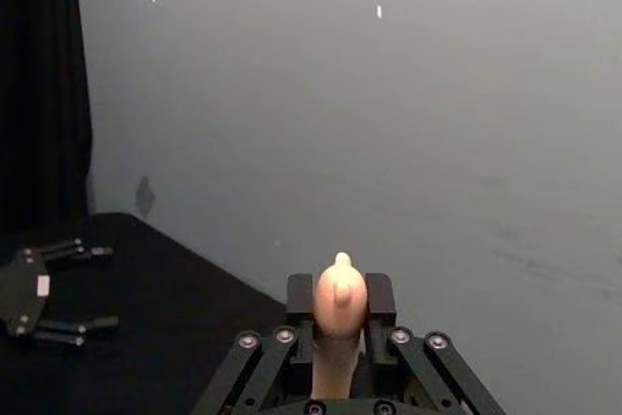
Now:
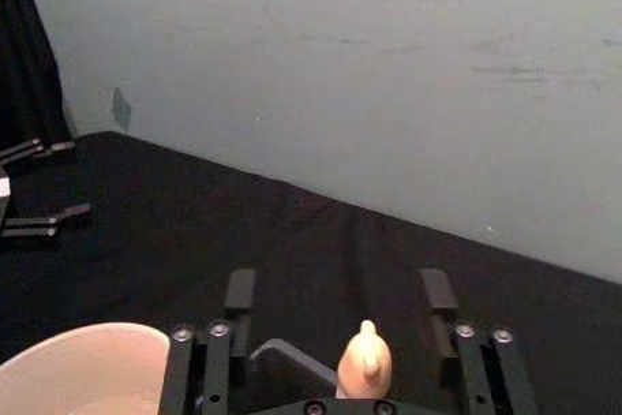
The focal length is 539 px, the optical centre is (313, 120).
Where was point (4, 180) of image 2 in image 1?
[45, 279]
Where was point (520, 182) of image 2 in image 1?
[523, 367]
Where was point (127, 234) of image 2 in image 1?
[132, 334]
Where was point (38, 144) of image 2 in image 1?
[80, 244]
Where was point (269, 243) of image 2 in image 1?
hidden
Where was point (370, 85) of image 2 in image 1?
[392, 239]
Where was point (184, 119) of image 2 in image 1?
[205, 222]
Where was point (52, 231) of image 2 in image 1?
[80, 340]
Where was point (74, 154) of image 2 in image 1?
[109, 259]
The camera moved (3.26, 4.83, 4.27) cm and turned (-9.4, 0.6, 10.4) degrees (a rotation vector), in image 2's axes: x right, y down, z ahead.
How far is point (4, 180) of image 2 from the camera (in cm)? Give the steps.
In image 1: (45, 279)
Lens distortion: small
With the camera's turn undone = (45, 279) rotated by (9.4, -0.6, -10.4) degrees = (73, 231)
Parallax in x = 73 - 4 = 69 px
Pixels from centre = 73 - 313 = -240 px
Depth = (focal length · move right - pixels from centre · move ahead) / parallax = (539 · 3.26 - (-240) · 4.27) / 69 = (1757.14 - (-1024.8)) / 69 = 2781.94 / 69 = 40.3 cm
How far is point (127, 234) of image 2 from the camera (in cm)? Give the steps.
In image 1: (132, 334)
Lens distortion: small
With the camera's turn undone = (132, 334) rotated by (9.4, -0.6, -10.4) degrees = (167, 266)
Parallax in x = 167 - 127 = 40 px
Pixels from centre = 167 - 313 = -146 px
Depth = (focal length · move right - pixels from centre · move ahead) / parallax = (539 · 3.26 - (-146) · 4.27) / 40 = (1757.14 - (-623.42)) / 40 = 2380.56 / 40 = 59.5 cm
